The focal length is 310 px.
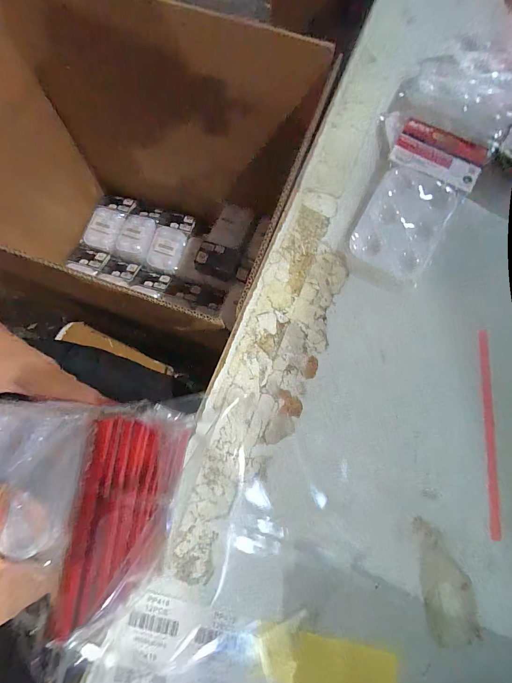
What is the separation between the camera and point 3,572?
20.8cm

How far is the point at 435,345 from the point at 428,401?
6.0 centimetres

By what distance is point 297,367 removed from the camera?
0.327m

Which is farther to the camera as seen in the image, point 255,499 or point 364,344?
point 364,344

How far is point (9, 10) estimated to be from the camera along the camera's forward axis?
552 millimetres

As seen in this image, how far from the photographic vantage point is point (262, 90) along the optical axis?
1.877ft

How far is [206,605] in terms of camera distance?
0.905 feet

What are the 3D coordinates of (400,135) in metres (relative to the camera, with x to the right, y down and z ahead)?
(0.166, -0.237, 0.361)

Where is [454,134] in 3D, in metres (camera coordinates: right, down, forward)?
(0.232, -0.241, 0.367)

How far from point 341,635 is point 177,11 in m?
0.791

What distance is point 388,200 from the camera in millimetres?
351

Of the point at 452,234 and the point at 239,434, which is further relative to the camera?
the point at 452,234

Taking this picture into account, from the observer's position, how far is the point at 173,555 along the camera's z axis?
0.932ft

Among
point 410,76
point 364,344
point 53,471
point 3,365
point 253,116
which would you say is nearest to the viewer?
point 53,471

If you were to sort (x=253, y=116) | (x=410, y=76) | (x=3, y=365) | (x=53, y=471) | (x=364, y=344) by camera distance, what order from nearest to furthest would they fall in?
(x=53, y=471), (x=3, y=365), (x=364, y=344), (x=410, y=76), (x=253, y=116)

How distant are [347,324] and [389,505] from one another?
7.02 inches

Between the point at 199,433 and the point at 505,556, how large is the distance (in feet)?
0.982

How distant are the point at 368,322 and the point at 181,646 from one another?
0.340m

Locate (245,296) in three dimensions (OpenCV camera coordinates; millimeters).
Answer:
(-11, -50, 348)

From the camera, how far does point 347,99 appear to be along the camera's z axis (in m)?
0.400

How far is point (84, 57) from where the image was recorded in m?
0.621

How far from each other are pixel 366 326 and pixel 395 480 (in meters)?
0.153

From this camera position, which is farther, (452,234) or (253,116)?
(253,116)
